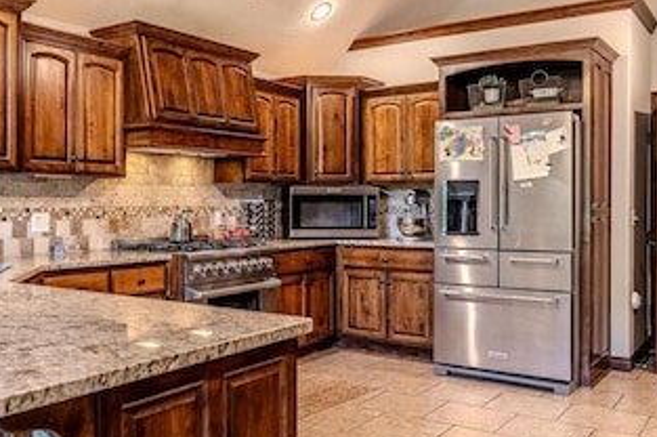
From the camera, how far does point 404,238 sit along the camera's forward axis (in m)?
6.03

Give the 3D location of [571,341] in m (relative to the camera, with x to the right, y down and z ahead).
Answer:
(1.55, 0.79, 4.64)

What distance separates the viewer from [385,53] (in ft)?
21.0

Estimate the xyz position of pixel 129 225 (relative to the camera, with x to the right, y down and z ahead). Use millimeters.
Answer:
(-1432, 52, 4849)

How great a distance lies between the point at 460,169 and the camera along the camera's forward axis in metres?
4.94

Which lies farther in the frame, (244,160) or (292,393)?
(244,160)

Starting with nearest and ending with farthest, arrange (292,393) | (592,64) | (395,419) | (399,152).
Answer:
(292,393)
(395,419)
(592,64)
(399,152)

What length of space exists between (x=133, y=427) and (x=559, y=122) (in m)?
3.87

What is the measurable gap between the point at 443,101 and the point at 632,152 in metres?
1.43

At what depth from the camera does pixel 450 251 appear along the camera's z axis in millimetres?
5009

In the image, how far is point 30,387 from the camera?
45.2 inches

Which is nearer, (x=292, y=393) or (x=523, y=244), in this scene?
(x=292, y=393)

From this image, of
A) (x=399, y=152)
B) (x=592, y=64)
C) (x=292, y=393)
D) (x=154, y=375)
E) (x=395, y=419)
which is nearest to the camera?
(x=154, y=375)

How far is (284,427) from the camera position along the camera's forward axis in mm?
1873

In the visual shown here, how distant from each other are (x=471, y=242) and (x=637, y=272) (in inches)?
57.1

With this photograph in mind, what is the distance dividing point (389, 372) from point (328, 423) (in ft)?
4.14

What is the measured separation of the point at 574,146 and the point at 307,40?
248cm

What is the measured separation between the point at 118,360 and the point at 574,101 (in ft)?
14.9

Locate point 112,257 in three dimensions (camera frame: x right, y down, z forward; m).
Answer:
(-1.30, 0.23, 4.06)

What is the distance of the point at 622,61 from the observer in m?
5.27

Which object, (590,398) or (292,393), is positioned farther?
(590,398)

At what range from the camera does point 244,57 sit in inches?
205

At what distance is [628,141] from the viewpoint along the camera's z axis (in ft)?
17.2
